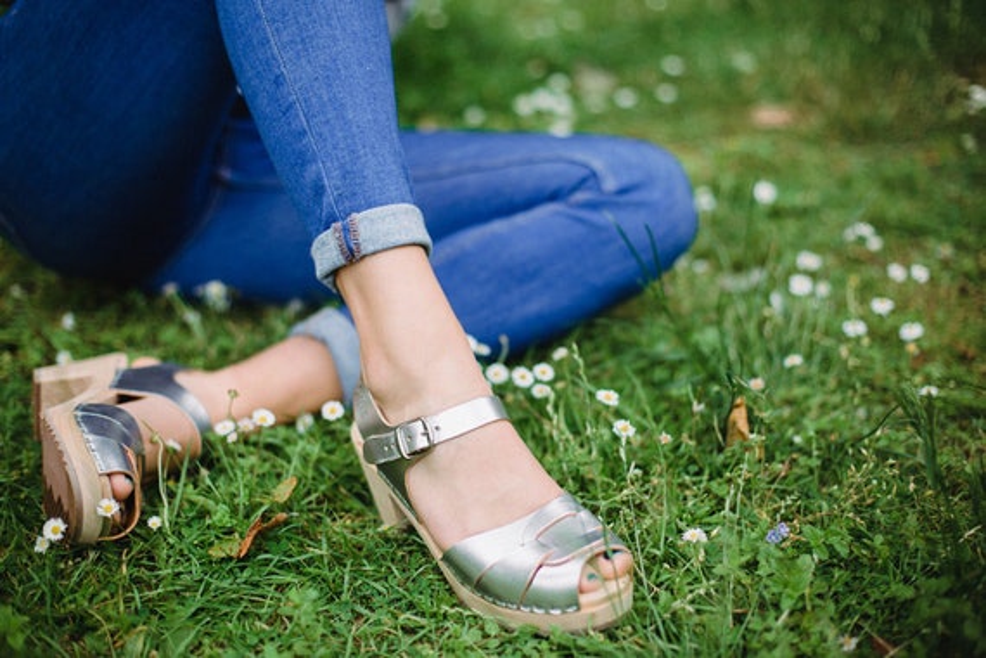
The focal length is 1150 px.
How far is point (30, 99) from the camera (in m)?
0.903
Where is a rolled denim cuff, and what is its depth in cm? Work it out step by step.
Position in the image: (367, 238)
Edges: (312, 258), (422, 215)
Apparent size = √((422 − 312)² + (258 − 215)²) = 118 px
True size ≈ 8.1 cm
Depth = focal length × true size ÷ apparent size = 1150 × 8.1 ÷ 118 = 78.9 cm
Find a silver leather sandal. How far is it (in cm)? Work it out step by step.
Position in the image: (502, 553)
Edges: (353, 411), (613, 622)
Apparent size = √((613 − 353)² + (622 − 411)²) = 335 px
True size ≈ 22.7 cm
Depth = focal length × true size ÷ apparent size = 1150 × 22.7 ÷ 335 = 77.9 cm
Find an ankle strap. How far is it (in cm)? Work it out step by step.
Position in the image: (422, 428)
Edges: (364, 438), (505, 411)
Apparent size = √((505 − 364)² + (438 − 411)²) = 144 px
True size ≈ 10.2 cm
Depth = focal length × true size ÷ apparent size = 1150 × 10.2 ÷ 144 = 81.5 cm
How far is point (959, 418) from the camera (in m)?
0.990
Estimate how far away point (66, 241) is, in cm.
102.0
